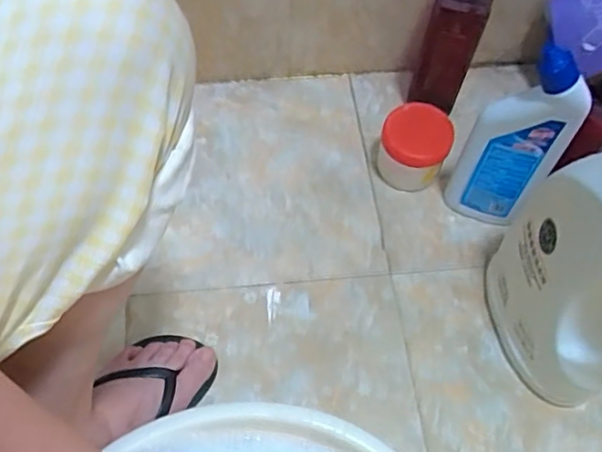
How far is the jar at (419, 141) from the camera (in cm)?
72.0
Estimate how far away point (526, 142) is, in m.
0.613
